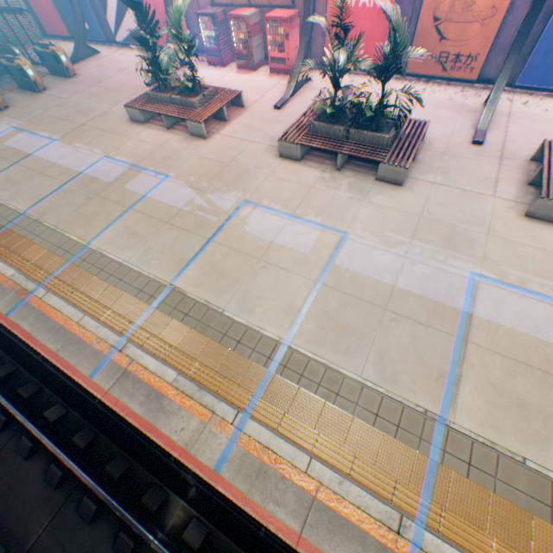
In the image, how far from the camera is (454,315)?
17.9ft

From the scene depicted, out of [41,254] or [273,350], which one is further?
[41,254]

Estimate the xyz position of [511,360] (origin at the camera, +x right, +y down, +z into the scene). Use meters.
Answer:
(4.15, 1.49, 4.88)

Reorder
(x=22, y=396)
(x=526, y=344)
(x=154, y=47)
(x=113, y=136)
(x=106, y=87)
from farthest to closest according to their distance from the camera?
(x=106, y=87), (x=113, y=136), (x=154, y=47), (x=22, y=396), (x=526, y=344)

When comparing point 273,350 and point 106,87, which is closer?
point 273,350

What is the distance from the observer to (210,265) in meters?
6.66

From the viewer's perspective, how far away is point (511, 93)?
33.8 ft

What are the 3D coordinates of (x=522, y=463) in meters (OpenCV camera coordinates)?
(3.61, 2.75, 4.06)

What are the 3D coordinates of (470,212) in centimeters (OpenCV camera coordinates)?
(490, -161, 699)

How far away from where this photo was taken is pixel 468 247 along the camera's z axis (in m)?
6.37

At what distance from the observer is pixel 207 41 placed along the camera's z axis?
13688 millimetres

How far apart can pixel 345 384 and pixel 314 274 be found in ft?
7.94

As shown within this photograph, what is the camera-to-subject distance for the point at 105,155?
10.0m

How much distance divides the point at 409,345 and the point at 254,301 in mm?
3163

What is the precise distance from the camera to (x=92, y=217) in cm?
807

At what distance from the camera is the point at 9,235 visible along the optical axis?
7.93 meters

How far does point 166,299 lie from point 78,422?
10.7ft

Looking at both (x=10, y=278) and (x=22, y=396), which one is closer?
(x=22, y=396)

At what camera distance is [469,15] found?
9.37 m

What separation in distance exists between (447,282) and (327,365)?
3187 mm

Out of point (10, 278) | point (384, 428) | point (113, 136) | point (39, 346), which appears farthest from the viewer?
point (113, 136)

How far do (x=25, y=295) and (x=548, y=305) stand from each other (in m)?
11.4

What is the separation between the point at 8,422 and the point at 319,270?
770cm
